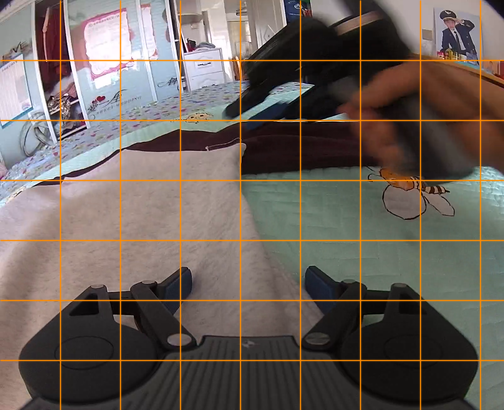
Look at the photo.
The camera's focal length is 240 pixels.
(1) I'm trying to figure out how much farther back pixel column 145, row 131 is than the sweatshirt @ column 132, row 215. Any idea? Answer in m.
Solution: by 0.363 meters
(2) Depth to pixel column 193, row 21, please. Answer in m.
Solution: That's 1.931 meters.
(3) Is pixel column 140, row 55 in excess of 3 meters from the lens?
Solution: no
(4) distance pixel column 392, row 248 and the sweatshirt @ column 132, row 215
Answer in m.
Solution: 0.217 meters or so.
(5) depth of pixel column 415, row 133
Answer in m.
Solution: 0.122 meters from the camera.
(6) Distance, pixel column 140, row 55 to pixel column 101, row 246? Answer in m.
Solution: ~2.237 meters
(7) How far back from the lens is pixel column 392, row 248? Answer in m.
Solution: The camera is 0.147 meters from pixel column 392, row 248.
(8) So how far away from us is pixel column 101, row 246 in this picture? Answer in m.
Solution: Close to 0.161 meters.
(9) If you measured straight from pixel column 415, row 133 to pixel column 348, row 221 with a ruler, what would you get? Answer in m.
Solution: It comes to 0.088 meters.
